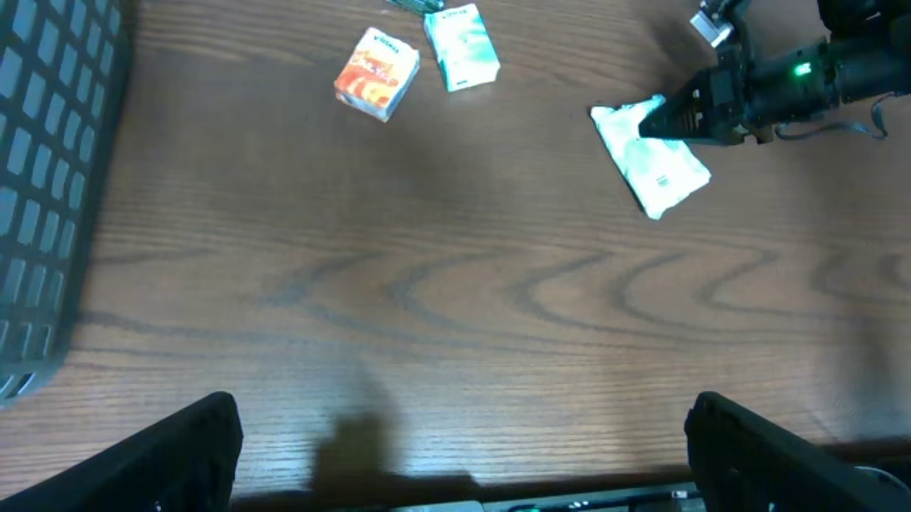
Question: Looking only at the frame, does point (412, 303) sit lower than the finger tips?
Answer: No.

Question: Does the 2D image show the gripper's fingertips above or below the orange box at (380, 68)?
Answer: Below.

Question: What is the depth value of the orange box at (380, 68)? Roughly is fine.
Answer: 0.42m.

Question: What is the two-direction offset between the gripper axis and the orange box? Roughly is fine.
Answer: Left by 0.07m / up by 0.04m.

